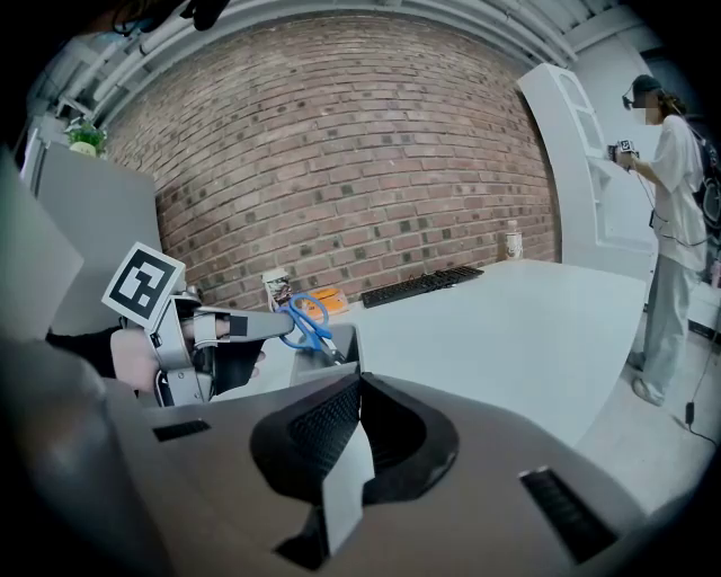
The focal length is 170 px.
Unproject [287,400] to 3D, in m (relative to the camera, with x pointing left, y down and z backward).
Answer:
(0.034, 0.051, -0.066)

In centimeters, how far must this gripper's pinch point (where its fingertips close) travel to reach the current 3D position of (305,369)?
12.9

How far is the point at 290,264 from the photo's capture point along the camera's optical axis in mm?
584

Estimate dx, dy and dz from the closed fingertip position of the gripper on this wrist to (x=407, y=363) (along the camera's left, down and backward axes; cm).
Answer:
(-8.2, 6.8, -15.4)

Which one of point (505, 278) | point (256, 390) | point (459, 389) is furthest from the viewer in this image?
point (505, 278)

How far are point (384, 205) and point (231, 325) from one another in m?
0.594

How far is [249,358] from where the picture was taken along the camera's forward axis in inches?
6.56

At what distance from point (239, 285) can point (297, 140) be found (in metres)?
0.587

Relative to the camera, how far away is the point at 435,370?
230 mm

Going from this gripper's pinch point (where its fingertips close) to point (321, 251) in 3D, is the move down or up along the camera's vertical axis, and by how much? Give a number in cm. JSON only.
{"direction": "up", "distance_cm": 18.7}

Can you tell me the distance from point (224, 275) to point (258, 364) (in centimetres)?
42.7

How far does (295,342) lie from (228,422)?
0.404 meters

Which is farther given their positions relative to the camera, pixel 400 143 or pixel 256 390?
pixel 400 143

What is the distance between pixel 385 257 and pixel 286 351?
1.486 ft

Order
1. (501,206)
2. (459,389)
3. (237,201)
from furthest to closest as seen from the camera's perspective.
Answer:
(501,206) > (237,201) > (459,389)

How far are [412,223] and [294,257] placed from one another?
17.93 inches

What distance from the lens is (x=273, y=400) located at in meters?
0.064

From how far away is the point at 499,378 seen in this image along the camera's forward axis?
0.174m

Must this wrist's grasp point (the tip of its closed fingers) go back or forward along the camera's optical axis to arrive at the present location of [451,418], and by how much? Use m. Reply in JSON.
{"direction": "back", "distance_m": 0.053}

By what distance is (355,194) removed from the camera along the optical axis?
0.557 metres

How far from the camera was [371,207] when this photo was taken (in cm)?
57.5

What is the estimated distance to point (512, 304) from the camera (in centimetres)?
32.1

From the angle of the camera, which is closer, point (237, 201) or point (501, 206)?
point (237, 201)

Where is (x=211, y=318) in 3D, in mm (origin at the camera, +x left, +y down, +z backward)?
(142, 27, -129)

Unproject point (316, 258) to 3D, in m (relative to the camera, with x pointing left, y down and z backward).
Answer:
(0.162, -0.111, -0.592)

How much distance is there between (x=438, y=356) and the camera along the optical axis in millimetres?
255

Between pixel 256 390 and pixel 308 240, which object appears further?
pixel 308 240
